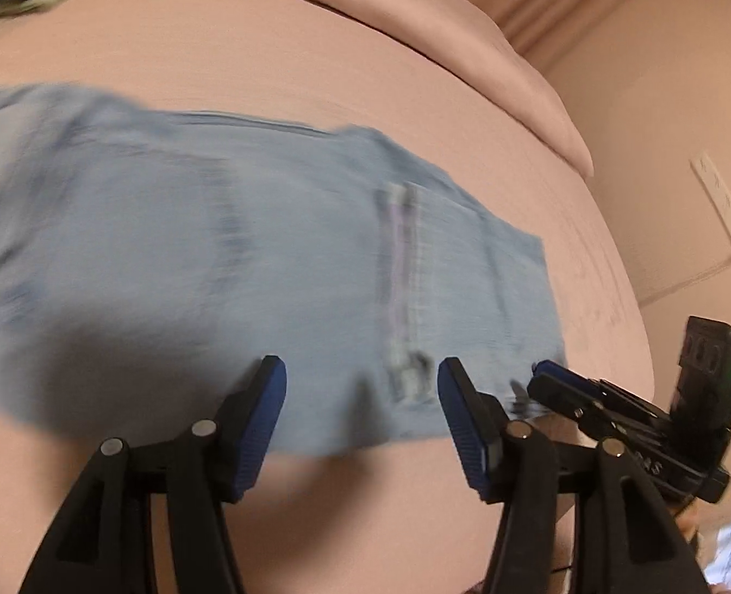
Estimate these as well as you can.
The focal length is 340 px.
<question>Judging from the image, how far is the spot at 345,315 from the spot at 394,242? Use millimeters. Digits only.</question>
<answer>61</answer>
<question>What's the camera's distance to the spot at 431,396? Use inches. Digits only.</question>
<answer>6.8</answer>
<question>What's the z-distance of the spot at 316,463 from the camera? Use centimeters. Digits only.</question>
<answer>12.9</answer>
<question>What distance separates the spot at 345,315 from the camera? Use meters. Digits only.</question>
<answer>0.166</answer>
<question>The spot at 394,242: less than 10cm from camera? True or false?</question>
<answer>False</answer>
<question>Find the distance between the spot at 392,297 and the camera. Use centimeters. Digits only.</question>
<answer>18.5</answer>
